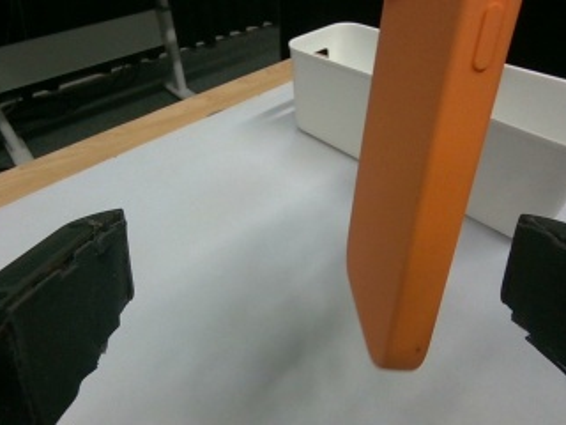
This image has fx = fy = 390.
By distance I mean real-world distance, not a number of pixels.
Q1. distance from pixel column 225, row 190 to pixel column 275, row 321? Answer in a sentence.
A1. In the real scene, pixel column 225, row 190 and pixel column 275, row 321 are separated by 5.8 in, point to point.

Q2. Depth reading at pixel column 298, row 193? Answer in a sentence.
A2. In this image, the depth of pixel column 298, row 193 is roughly 14.0 in.

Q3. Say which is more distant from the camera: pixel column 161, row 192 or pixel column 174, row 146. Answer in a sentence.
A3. In this photo, of pixel column 161, row 192 and pixel column 174, row 146, the more distant one is pixel column 174, row 146.

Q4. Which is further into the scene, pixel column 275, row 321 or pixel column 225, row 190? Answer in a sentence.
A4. Between pixel column 275, row 321 and pixel column 225, row 190, the more distant from the lens is pixel column 225, row 190.

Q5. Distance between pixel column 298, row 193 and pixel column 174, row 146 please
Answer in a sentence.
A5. The vector from pixel column 298, row 193 to pixel column 174, row 146 has a length of 6.2 in.

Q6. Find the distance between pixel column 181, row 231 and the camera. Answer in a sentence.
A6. In camera coordinates, pixel column 181, row 231 has a depth of 12.8 in.

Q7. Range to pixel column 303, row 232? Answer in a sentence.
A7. From the lens, pixel column 303, row 232 is about 12.6 in away.

